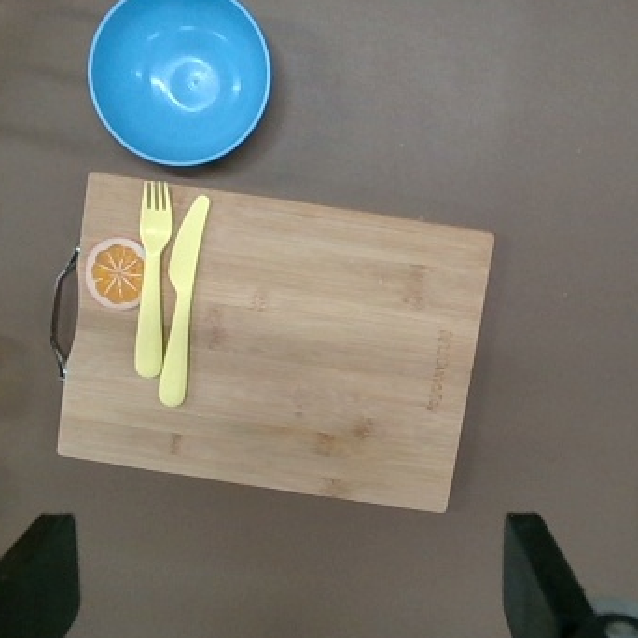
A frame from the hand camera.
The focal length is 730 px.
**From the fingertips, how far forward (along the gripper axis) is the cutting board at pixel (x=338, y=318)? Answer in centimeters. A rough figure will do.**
About 42 cm along the axis.

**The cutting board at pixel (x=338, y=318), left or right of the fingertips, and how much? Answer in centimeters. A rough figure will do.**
Estimate: 1 cm right.

